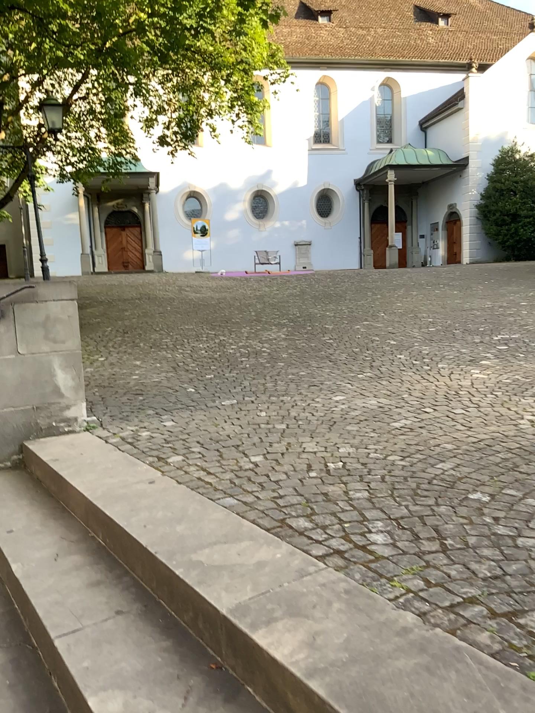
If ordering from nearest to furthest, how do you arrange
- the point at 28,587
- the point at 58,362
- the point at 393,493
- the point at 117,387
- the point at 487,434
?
the point at 28,587, the point at 393,493, the point at 487,434, the point at 58,362, the point at 117,387

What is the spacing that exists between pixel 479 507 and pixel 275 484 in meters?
0.78

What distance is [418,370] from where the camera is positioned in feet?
16.3

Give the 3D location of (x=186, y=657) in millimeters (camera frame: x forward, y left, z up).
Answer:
(1538, 206, -800)

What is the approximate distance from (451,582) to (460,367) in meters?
3.59

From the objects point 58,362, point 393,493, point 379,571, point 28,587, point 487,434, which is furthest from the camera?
point 58,362

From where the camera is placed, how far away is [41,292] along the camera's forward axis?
11.9ft

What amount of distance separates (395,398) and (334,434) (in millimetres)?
1013

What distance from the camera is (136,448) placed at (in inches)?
120

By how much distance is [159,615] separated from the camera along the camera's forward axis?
174cm

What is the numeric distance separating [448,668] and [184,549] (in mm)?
891

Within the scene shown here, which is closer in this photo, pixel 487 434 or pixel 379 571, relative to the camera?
pixel 379 571

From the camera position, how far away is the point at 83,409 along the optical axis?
12.0 ft

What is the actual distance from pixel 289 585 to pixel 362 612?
0.75 ft

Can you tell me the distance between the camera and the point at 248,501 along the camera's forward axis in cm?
225

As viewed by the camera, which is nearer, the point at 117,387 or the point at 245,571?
the point at 245,571

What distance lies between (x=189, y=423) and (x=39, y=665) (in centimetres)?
176

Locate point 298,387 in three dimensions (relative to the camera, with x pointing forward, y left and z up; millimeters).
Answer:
(4375, -235, -284)

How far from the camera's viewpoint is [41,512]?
2.63m

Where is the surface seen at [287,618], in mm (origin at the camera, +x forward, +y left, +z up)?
(1408, -49, -640)

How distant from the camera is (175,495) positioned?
2.31 metres

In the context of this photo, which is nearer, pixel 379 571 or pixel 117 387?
pixel 379 571

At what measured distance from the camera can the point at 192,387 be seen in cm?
436
